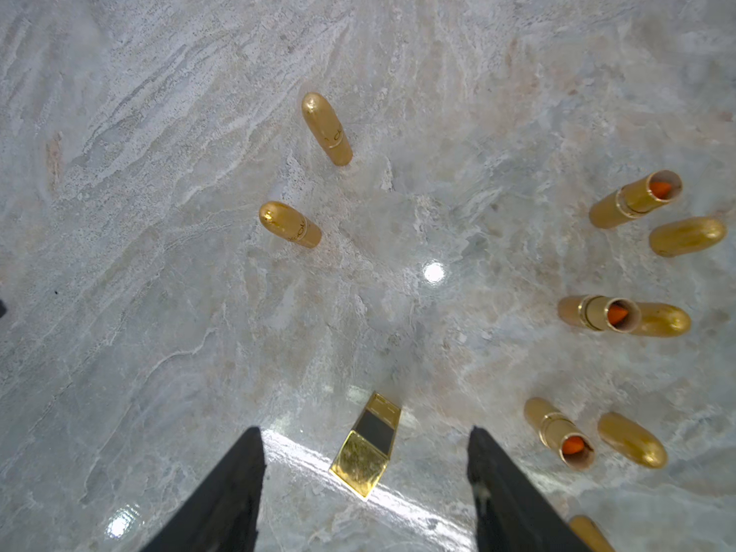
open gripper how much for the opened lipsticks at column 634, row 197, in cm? 1.9 centimeters
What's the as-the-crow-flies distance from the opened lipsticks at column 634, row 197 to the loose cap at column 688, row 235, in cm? 4.3 centimeters
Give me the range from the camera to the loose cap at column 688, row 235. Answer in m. 0.191 meters
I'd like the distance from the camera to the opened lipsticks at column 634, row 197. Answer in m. 0.182 meters
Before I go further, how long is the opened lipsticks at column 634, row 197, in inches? 2.2 inches
